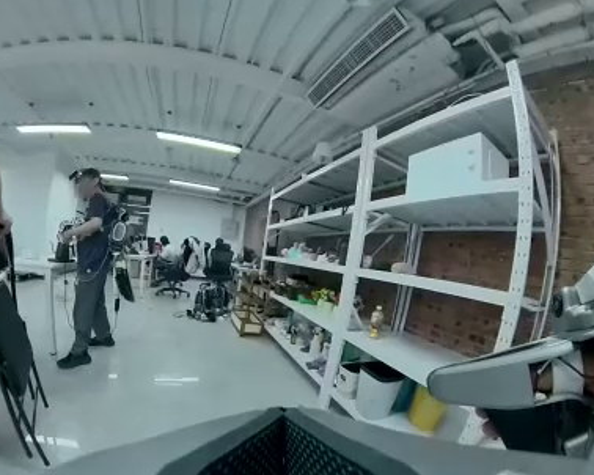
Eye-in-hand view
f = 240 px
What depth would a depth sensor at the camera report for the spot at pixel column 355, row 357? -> I'd estimate 188 cm.
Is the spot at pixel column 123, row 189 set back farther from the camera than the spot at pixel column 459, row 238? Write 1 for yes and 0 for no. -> 1
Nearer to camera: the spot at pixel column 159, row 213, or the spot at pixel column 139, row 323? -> The spot at pixel column 139, row 323, it seems.
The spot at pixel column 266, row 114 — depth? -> 320 cm or so.
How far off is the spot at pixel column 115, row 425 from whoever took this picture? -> Somewhere near 79 cm.
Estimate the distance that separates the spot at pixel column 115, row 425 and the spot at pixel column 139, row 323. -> Straight line: 185 cm.
